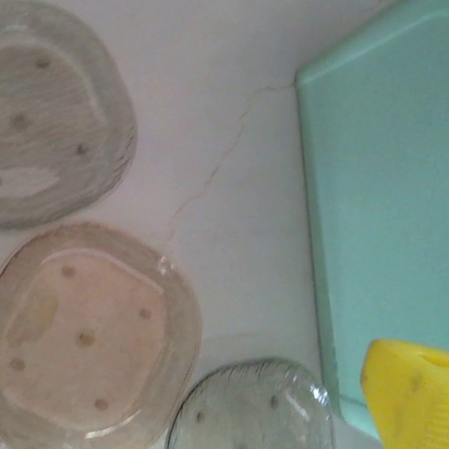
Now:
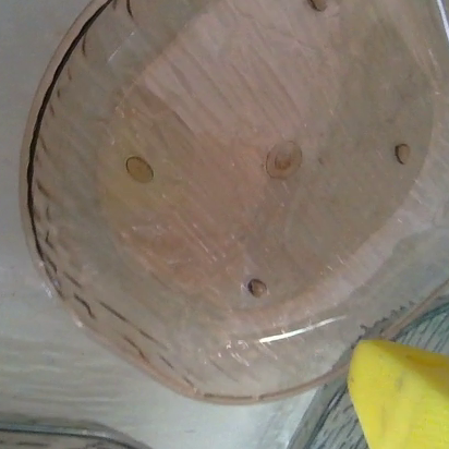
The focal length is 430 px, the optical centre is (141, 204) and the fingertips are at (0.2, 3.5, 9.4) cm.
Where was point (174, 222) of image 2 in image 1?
[43, 384]
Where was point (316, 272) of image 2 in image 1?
[128, 386]
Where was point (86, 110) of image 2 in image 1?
out of view
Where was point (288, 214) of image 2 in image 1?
[100, 361]
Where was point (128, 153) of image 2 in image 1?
[9, 359]
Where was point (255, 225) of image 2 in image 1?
[85, 372]
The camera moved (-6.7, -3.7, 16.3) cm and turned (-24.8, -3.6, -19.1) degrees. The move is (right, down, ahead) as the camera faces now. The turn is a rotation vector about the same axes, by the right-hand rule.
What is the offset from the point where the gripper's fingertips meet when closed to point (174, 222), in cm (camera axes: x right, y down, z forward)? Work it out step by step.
Match in image 1: (43, 384)
Lens distortion: small
Corrected for the turn = (43, 384) rotated by (24.8, 3.6, 19.1) degrees = (57, 157)
Parallax in x = 57 − 174 = -117 px
Pixels from centre = 57 − 141 = -84 px
Depth = (focal length × move right − pixels from centre × move ahead) / parallax = (430 × (-6.7) − (-84) × 16.3) / (-117) = (-2881 − (-1369.2)) / (-117) = -1511.8 / (-117) = 12.9 cm
Right of the camera = (x − centre x) × depth / focal length = (174 − 141) × 12.9 / 430 = 1.0 cm
Down from the camera = (y − centre y) × depth / focal length = (222 − 204) × 12.9 / 430 = 0.5 cm
From the fingertips = (right, down, depth) − fingertips = (1.0, 0.5, 12.9) − (0.2, 3.5, 9.4) = (0.8, -3.0, 3.5) cm
Between the fingers? no
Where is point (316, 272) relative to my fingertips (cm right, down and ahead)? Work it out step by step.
Match in image 1: (128, 386)
Lens distortion: small
Corrected for the turn = (128, 386) rotated by (24.8, 3.6, 19.1) degrees = (130, 184)
Parallax in x = 130 − 316 = -186 px
Pixels from centre = 130 − 141 = -11 px
Depth = (focal length × move right − pixels from centre × move ahead) / parallax = (430 × (-6.7) − (-11) × 16.3) / (-186) = (-2881 − (-179.3)) / (-186) = -2701.7 / (-186) = 14.5 cm
Right of the camera = (x − centre x) × depth / focal length = (316 − 141) × 14.5 / 430 = 5.9 cm
Down from the camera = (y − centre y) × depth / focal length = (272 − 204) × 14.5 / 430 = 2.3 cm
From the fingertips = (right, down, depth) − fingertips = (5.9, 2.3, 14.5) − (0.2, 3.5, 9.4) = (5.7, -1.2, 5.1) cm
Between the fingers? no
